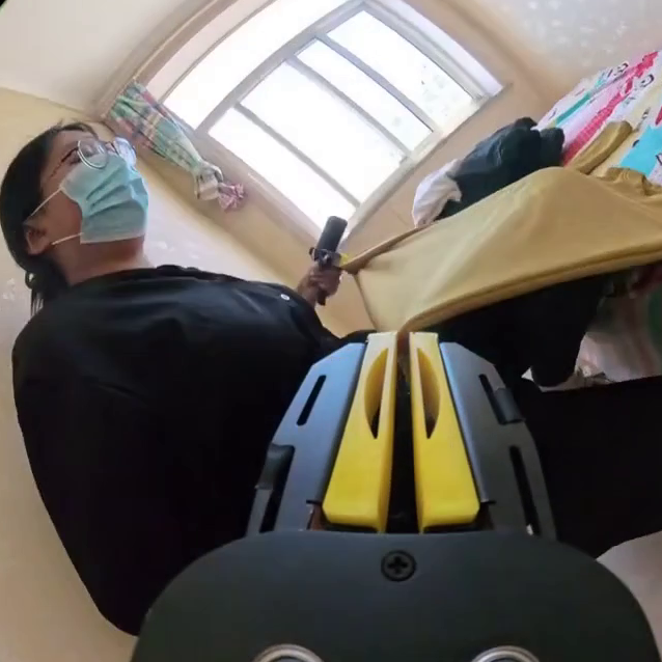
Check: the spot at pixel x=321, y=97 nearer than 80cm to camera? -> no
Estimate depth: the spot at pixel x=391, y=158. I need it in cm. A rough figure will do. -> Its depth is about 177cm.
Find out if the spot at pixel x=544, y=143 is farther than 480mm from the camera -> yes
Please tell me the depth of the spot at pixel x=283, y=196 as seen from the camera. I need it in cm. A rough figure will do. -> The depth is 187cm.
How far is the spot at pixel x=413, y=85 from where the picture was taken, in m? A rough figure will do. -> 1.61m from the camera.
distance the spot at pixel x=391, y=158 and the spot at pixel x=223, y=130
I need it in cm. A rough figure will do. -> Just about 123cm.
